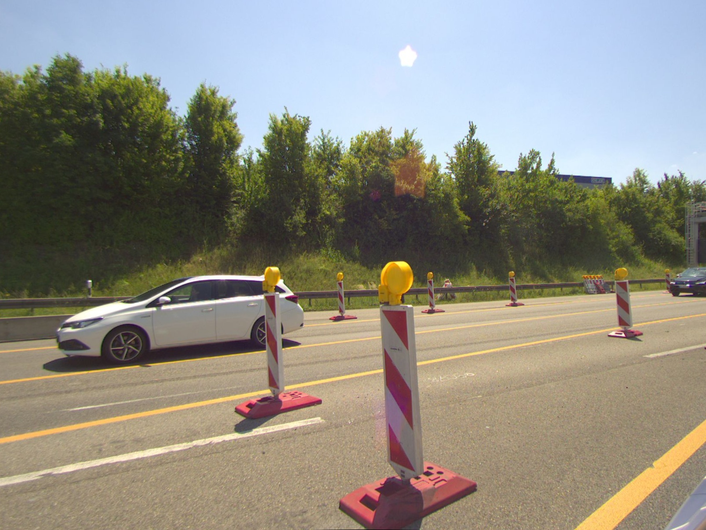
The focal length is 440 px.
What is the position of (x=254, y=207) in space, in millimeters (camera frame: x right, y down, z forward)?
(-6024, -3390, 27184)

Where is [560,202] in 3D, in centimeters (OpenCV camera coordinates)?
(1946, -563, 4041)

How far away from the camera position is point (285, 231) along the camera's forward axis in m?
26.8

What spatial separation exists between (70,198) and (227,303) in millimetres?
16379

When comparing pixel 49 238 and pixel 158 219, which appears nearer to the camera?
pixel 49 238

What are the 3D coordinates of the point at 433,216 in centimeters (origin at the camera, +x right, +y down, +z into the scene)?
(580, -334, 3128)

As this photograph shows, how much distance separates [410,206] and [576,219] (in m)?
18.2

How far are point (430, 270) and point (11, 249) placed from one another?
869 inches

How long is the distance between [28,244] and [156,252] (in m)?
5.19

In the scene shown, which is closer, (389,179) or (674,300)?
(674,300)

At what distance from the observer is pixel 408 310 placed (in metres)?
17.8

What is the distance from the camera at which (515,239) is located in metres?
36.6

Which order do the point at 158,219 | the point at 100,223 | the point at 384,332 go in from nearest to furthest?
the point at 384,332 < the point at 100,223 < the point at 158,219

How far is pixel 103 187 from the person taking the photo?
77.3 feet

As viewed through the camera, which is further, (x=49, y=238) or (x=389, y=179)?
(x=389, y=179)

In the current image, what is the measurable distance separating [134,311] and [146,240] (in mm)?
16654

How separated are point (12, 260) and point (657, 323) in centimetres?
2396

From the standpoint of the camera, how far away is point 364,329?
11.8 m

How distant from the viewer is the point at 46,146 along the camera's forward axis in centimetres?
2082

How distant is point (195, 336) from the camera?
8.35m

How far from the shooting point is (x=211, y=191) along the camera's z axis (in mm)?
25717

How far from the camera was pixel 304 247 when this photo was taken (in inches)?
1055

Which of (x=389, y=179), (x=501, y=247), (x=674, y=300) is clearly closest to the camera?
(x=674, y=300)
